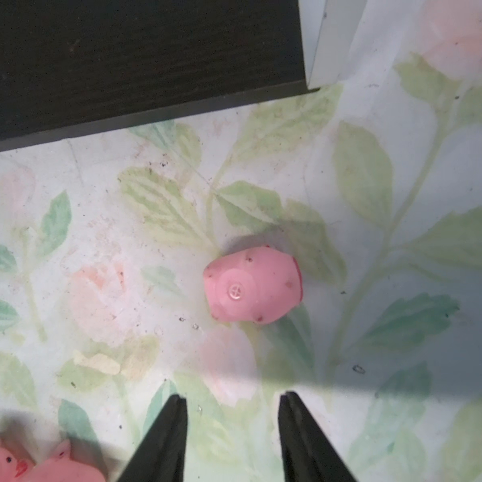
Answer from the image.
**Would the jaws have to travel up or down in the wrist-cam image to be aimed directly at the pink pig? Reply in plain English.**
Up from the camera's view.

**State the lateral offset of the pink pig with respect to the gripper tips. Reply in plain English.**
For the pink pig: 1.1 centimetres to the right.

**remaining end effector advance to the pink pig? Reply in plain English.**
The pink pig is 3.2 centimetres ahead.

